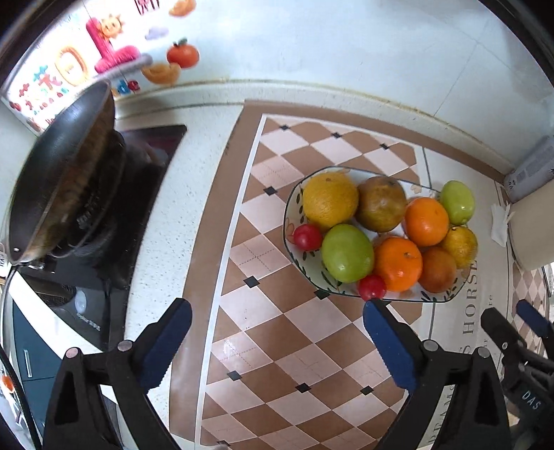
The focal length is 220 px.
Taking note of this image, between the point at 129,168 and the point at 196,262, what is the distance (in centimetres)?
22.3

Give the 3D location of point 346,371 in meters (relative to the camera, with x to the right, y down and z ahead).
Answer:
(0.083, 0.172, 0.205)

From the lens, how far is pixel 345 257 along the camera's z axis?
196mm

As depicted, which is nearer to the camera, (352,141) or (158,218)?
(158,218)

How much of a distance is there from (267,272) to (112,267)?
0.23 metres

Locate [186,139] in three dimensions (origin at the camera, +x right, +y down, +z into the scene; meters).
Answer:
(-0.153, -0.147, 0.325)

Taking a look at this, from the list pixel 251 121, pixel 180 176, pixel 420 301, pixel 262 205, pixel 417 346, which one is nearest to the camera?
pixel 417 346

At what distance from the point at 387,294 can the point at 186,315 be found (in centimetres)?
20.5

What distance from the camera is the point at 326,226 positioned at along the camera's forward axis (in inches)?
8.72

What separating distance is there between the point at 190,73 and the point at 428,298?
0.50m

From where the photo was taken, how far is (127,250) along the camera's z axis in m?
0.26

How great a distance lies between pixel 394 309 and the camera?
8.94 inches

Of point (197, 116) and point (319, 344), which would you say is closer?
point (319, 344)

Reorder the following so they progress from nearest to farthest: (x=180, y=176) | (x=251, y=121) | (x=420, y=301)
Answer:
(x=420, y=301) → (x=180, y=176) → (x=251, y=121)

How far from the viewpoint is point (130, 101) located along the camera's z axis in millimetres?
337

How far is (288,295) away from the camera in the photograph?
0.24 metres

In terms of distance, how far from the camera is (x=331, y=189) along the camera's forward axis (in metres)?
0.21

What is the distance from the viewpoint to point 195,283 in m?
0.25

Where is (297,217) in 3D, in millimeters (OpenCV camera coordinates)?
(24, -8, 250)

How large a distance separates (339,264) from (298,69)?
29.5cm

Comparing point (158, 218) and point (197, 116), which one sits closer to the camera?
point (158, 218)

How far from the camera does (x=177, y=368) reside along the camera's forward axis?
21.0 cm

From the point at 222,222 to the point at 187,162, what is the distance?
0.12 m
